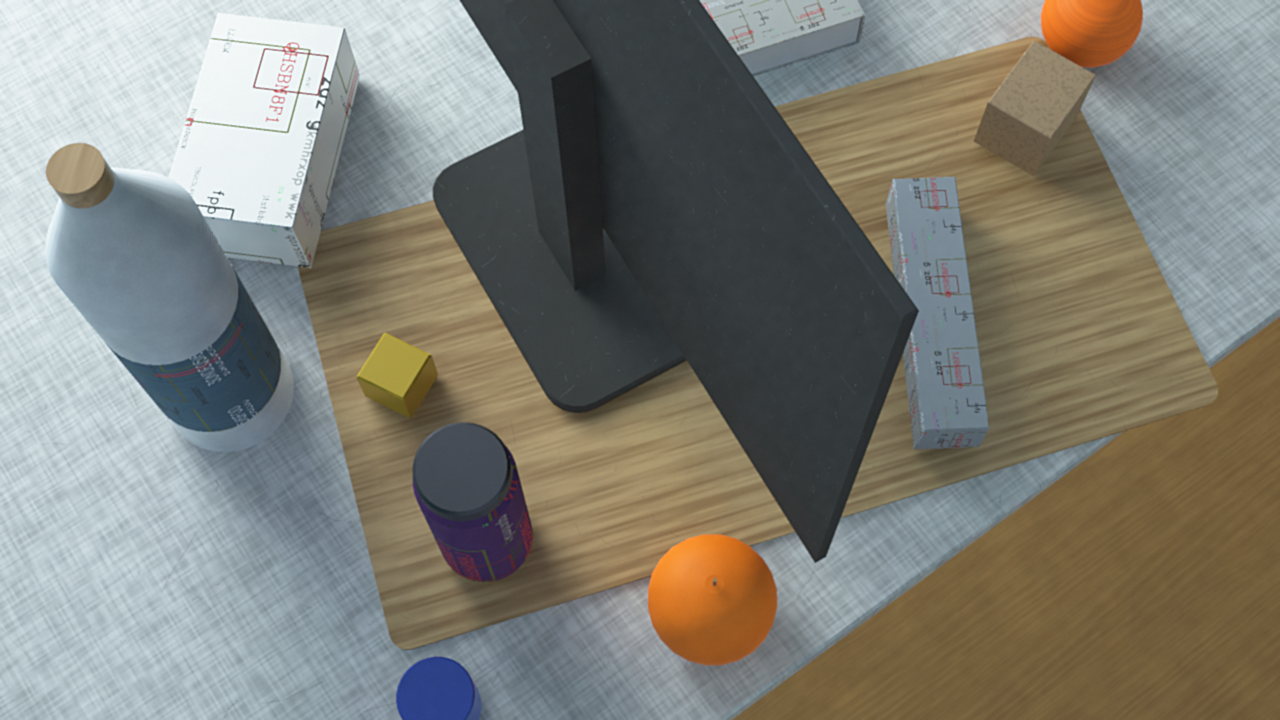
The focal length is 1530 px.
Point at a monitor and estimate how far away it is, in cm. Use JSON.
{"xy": [690, 234], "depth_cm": 83.1}
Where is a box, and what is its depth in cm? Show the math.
Pixel: (941, 316)
Edge pixels: (921, 178), (952, 447)
Span in the image = √((952 − 921)² + (447 − 178)²) = 271 px
Physical span ≈ 19.5 cm
Depth = focal length × physical span ÷ span in the image = 1530 × 19.5 ÷ 271 = 110.1 cm
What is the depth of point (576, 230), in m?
1.002
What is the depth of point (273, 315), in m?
1.090
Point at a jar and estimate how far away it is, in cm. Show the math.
Pixel: (473, 501)
Edge pixels: (427, 520), (520, 483)
Span in the image = √((520 − 427)² + (520 − 483)²) = 100 px
Physical span ≈ 5.9 cm
Depth = focal length × physical span ÷ span in the image = 1530 × 5.9 ÷ 100 = 90.3 cm
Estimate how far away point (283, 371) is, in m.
1.038
